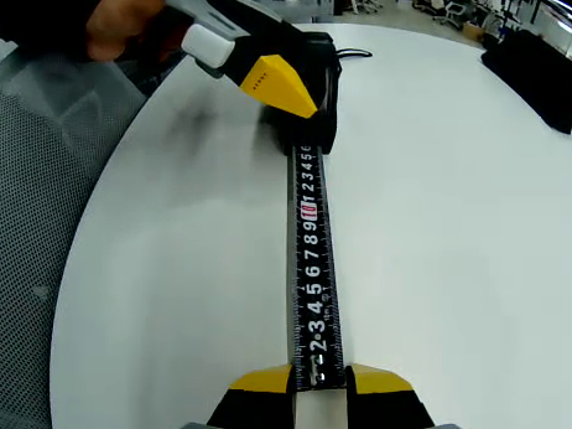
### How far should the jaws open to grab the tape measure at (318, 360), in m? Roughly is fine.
0.02 meters

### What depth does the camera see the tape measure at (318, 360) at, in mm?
114 millimeters

